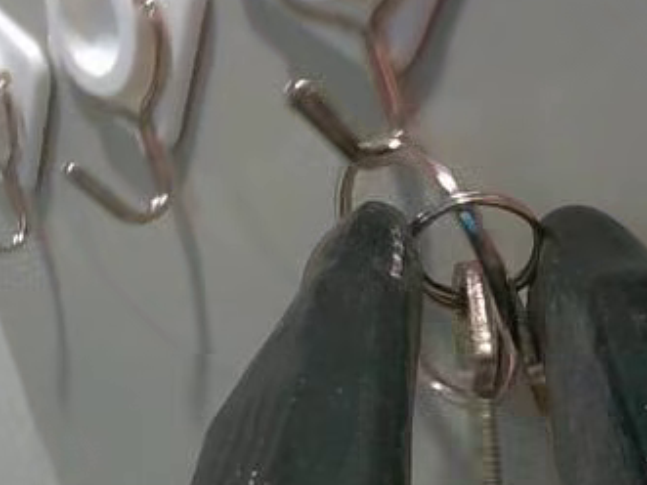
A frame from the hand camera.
**Question:** Is pixel (491, 407) out past 1.9 inches from the camera?
[A] No [B] Yes
**Answer:** [B] Yes

**Question:** Say the depth of pixel (20, 454).
[A] 80.0 inches [B] 10.6 inches [C] 40.8 inches [D] 20.8 inches
**Answer:** [B] 10.6 inches

**Question:** Out of pixel (159, 106) and pixel (49, 448), which is closer in?
[A] pixel (159, 106) [B] pixel (49, 448)
**Answer:** [A] pixel (159, 106)

**Question:** What's the z-distance of pixel (249, 94) from the camera?
[A] 5.3 inches [B] 3.1 inches [C] 1.8 inches [D] 1.1 inches
**Answer:** [A] 5.3 inches

**Question:** Pixel (491, 407) to pixel (20, 454), how far?
[A] 11.7 inches [B] 8.1 inches [C] 17.0 inches [D] 5.6 inches
**Answer:** [B] 8.1 inches

**Question:** From this vantage point, how far off is pixel (530, 317)?
[A] 0.5 inches [B] 2.0 inches [C] 4.2 inches [D] 1.0 inches
**Answer:** [C] 4.2 inches

**Question:** Camera-to-pixel (196, 182) range?
[A] 3.8 inches [B] 6.1 inches
**Answer:** [B] 6.1 inches

**Question:** Taking depth into account, what's the distance between pixel (249, 94) and pixel (196, 182)?
[A] 1.0 inches [B] 0.4 inches [C] 0.6 inches [D] 1.6 inches
**Answer:** [A] 1.0 inches

